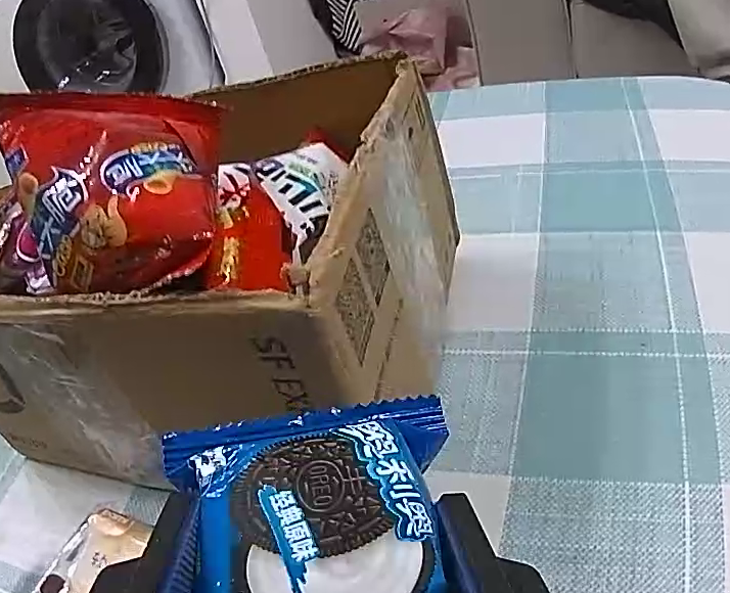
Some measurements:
Depth-wise, which is further back, point <127, 81> or point <628, 398>?
(A) point <127, 81>
(B) point <628, 398>
A
In this picture, how far from the camera is point <107, 353>?
(A) 17.1 cm
(B) 39.5 cm
(C) 26.0 cm
(D) 60.1 cm
A
Tell me the distance between point <107, 353> and point <127, 81>.
(A) 159.6 cm
(B) 341.6 cm
(C) 731.4 cm
(D) 1565.7 cm
A
Need the farther of point <340, 370> and point <373, 23> from the camera.
(A) point <340, 370>
(B) point <373, 23>
B
Which is further into the scene, point <274, 335> or point <521, 167>?
(A) point <521, 167>
(B) point <274, 335>
A
